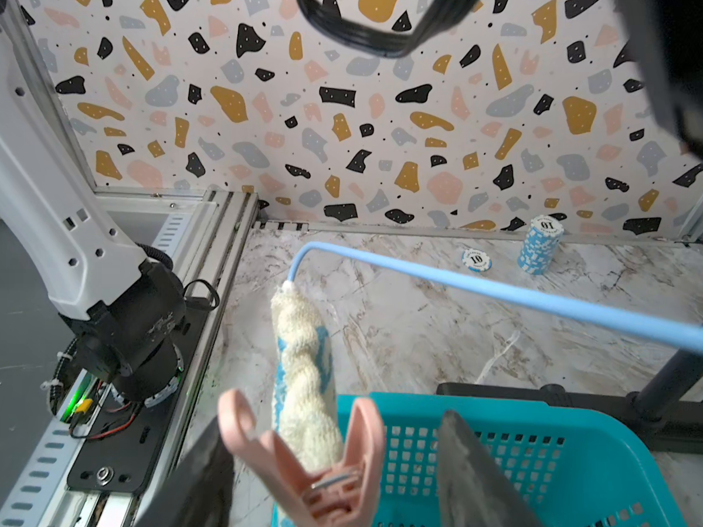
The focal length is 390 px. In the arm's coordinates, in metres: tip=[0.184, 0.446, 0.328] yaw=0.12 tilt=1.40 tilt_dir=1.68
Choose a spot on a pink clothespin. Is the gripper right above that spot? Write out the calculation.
Pink clothespin: pixel (312, 478)
Where the gripper would land: (335, 468)
Error right in the image ≈ -0.006 m
Error up in the image ≈ -0.003 m
Image right, in the arm's axes = (cos(yaw), sin(yaw)) = (cos(0.12), sin(0.12)) = (0.993, 0.120)
Image up, in the arm's axes = (-sin(yaw), cos(yaw)) = (-0.120, 0.993)
Move = error right * image right + error up * image up = -0.006 * (0.993, 0.120) + (-0.003) * (-0.120, 0.993) = (-0.006, -0.004) m
Target = tip + move = (0.184, 0.446) + (-0.006, -0.004) = (0.178, 0.442) m
Distance to move = sqrt((-0.006)^2 + (-0.004)^2) = 0.007 m
Lined up (within 0.02 m)? 0.007 < 0.02, so yes
